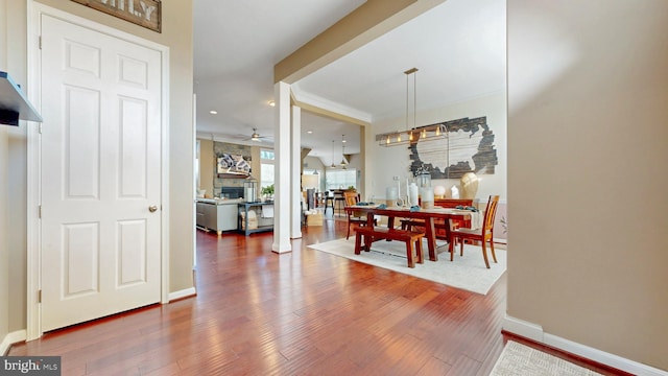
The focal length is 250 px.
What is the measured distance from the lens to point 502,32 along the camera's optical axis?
299 centimetres

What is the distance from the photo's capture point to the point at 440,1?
2172mm

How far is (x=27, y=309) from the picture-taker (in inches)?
64.9

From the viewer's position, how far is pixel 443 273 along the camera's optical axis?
9.77 ft

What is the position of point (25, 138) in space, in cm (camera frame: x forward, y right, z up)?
(165, -207, 33)

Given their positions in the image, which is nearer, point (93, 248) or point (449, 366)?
point (449, 366)

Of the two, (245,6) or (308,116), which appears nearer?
(245,6)

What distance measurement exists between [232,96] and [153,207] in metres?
3.92

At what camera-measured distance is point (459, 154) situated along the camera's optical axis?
523 centimetres

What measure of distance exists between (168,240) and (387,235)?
260cm

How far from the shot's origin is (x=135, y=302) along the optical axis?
2.06 meters

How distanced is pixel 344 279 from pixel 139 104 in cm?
259

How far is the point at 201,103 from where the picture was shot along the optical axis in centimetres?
582

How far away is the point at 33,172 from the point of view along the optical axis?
65.7 inches

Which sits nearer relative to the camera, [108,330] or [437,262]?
[108,330]

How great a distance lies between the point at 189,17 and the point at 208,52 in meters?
1.35

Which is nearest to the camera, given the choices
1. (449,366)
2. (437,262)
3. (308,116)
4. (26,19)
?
(449,366)

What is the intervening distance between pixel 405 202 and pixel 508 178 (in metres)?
2.38

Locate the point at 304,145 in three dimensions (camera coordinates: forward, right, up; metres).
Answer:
(11.10, -1.35, 1.91)

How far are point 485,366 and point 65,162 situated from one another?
3.09 meters

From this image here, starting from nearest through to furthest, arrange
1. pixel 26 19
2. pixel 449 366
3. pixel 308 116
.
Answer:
pixel 449 366
pixel 26 19
pixel 308 116

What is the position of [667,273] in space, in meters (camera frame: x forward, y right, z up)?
(1.25, 1.71, -0.44)

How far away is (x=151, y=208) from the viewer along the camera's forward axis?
2.13 m
